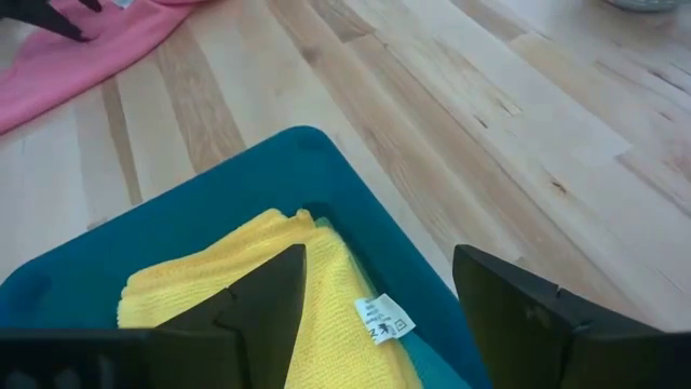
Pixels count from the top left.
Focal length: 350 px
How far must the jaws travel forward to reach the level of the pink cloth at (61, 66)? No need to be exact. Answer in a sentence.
The gripper's remaining advance to be level with the pink cloth at (61, 66) is 28 centimeters.
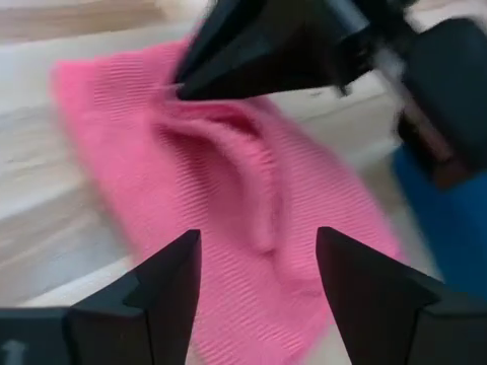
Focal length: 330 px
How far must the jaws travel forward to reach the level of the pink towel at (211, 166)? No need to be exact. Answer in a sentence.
The gripper's remaining advance to be level with the pink towel at (211, 166) is 5 centimeters.
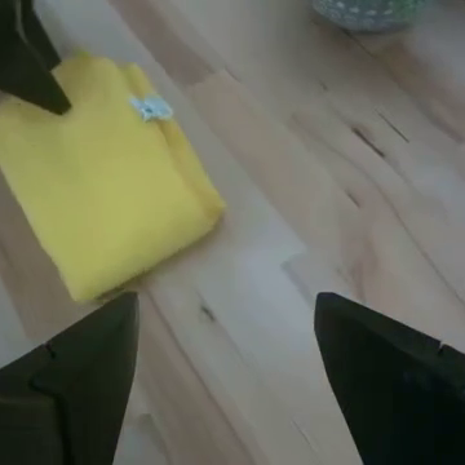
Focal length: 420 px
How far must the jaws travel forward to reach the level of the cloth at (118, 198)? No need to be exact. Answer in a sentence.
The gripper's remaining advance to be level with the cloth at (118, 198) is 15 centimeters.
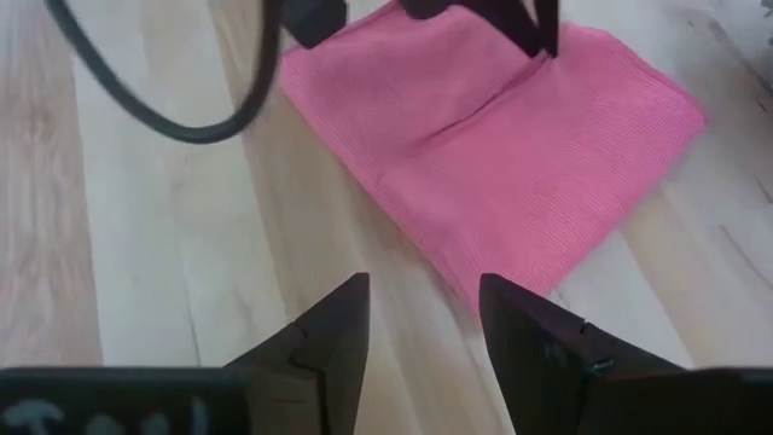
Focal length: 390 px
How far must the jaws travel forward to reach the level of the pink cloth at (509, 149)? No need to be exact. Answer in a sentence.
The gripper's remaining advance to be level with the pink cloth at (509, 149) is 12 centimeters.
